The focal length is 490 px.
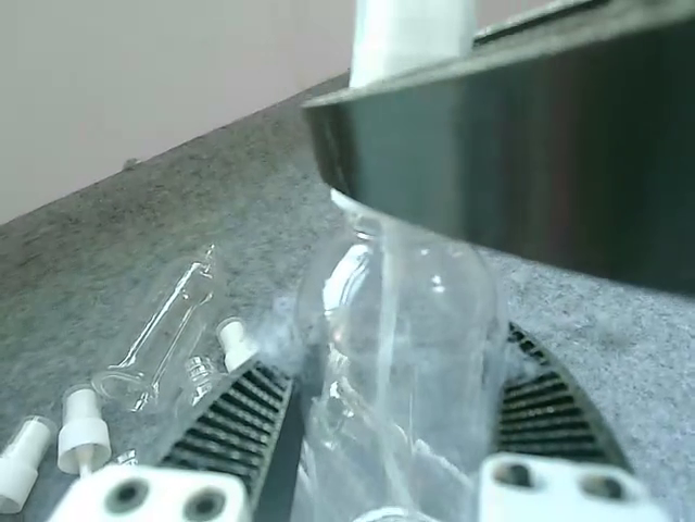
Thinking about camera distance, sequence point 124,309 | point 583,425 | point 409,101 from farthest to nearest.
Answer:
point 124,309
point 583,425
point 409,101

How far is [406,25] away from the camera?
81mm

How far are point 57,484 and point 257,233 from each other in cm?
20.3

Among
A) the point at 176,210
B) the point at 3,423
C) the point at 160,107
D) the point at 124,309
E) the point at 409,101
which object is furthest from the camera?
the point at 160,107

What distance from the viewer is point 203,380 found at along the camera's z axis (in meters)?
0.278

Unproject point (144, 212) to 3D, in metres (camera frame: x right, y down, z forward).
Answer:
(-0.167, -0.039, 0.407)

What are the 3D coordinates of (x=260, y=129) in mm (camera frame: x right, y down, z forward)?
(-90, -134, 506)

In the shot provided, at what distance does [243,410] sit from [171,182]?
0.381 meters

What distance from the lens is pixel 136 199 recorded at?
1.381 ft

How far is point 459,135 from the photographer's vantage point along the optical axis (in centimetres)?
5.7

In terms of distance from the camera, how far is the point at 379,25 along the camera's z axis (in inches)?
3.21

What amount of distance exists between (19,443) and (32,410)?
0.121 feet

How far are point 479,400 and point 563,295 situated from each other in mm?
235

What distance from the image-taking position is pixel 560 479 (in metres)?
0.072

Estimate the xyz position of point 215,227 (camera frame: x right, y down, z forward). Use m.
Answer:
(-0.104, -0.025, 0.386)

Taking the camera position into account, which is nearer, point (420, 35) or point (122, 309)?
point (420, 35)

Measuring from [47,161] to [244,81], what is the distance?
0.646 ft

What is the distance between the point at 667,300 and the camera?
30.0 cm

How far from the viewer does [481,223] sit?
60mm

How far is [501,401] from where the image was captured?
9.5 centimetres

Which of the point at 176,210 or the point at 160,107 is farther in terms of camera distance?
the point at 160,107

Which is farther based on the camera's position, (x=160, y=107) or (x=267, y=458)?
(x=160, y=107)

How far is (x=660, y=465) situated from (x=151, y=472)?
0.237m
